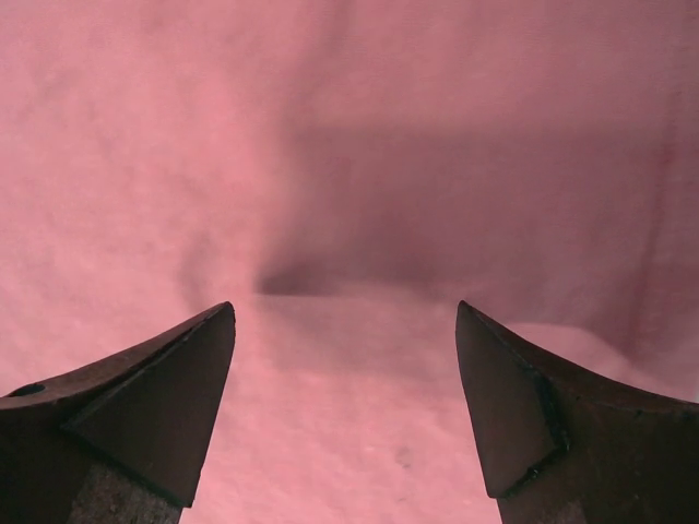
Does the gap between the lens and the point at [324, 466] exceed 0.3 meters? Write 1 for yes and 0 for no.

0

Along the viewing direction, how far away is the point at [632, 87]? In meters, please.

0.114 meters.

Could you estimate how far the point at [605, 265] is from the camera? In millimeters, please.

138 millimeters.

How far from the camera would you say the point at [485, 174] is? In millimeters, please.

130 millimeters.

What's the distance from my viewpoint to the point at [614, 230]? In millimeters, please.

133 millimeters.

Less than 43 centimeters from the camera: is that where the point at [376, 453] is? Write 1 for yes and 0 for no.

1

